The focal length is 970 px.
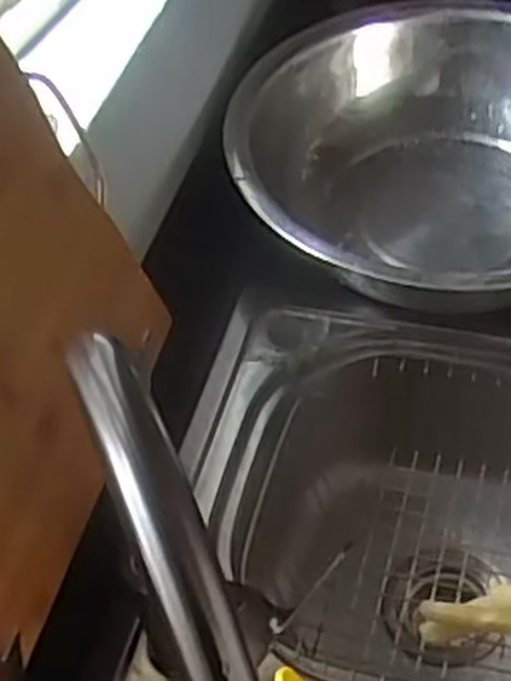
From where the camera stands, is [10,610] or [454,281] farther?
[454,281]

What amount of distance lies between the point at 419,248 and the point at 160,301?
0.311 meters

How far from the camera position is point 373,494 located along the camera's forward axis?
870 millimetres

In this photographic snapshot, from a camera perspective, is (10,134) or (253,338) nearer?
(10,134)

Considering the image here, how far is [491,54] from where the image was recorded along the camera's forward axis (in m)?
0.941

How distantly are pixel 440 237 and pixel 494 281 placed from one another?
196 mm

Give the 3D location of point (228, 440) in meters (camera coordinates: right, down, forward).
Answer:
(-0.021, 0.082, 0.791)

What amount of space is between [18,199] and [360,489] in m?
0.437

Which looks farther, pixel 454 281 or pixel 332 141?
pixel 332 141

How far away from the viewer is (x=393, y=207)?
89.8 centimetres

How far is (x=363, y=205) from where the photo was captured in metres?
0.886

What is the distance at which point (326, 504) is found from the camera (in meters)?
0.866

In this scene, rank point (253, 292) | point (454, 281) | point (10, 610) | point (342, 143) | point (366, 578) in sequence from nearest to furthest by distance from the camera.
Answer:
1. point (10, 610)
2. point (454, 281)
3. point (366, 578)
4. point (253, 292)
5. point (342, 143)

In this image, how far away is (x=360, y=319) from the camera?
0.827 meters

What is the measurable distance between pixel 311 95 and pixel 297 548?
42.4 cm

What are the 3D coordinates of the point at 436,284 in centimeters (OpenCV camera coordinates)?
(13.4, -4.1, 71.0)

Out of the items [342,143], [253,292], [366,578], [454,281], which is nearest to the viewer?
[454,281]

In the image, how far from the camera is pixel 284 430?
0.805 m

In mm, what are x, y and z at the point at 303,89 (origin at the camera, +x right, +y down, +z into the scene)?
(46, -233, 923)

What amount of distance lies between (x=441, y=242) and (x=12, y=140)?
44.6 cm

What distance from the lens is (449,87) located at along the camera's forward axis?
3.148ft

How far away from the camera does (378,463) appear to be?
86.3 centimetres

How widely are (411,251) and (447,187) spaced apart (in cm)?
7.8
